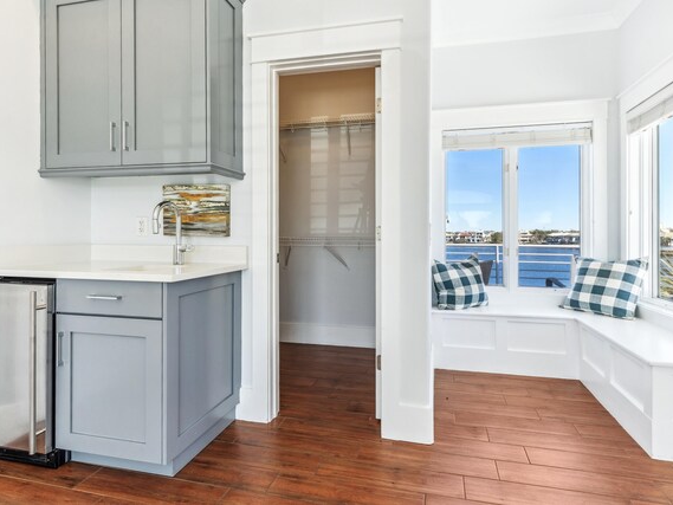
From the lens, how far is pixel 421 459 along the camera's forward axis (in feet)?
6.30

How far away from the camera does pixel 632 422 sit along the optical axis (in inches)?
84.3

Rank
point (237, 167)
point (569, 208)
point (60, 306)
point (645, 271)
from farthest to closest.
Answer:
1. point (569, 208)
2. point (645, 271)
3. point (237, 167)
4. point (60, 306)

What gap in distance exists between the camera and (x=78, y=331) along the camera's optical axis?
5.98 ft

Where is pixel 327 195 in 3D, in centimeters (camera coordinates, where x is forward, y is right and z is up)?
(388, -9, 54)

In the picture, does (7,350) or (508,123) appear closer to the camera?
(7,350)

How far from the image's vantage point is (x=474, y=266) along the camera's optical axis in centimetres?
342

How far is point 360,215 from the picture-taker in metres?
3.80

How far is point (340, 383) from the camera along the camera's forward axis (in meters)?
2.91

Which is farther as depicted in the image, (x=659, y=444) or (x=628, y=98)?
(x=628, y=98)

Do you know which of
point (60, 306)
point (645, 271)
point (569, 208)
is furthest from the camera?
point (569, 208)

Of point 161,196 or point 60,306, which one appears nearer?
point 60,306

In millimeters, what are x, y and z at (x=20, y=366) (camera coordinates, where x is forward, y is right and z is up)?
(1829, -1403, -505)

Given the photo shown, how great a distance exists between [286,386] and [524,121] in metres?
2.85

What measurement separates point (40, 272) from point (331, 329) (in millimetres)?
2551

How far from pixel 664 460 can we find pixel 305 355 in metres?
2.47

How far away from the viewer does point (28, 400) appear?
71.6 inches

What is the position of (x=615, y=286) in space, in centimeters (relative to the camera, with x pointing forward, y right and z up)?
(300, 204, -25)

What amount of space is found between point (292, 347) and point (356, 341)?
1.98 feet

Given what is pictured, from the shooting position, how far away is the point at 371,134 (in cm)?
374

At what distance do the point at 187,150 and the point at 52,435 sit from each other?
1.45 meters

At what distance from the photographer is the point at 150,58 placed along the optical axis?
2109 mm

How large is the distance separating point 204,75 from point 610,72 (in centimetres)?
318
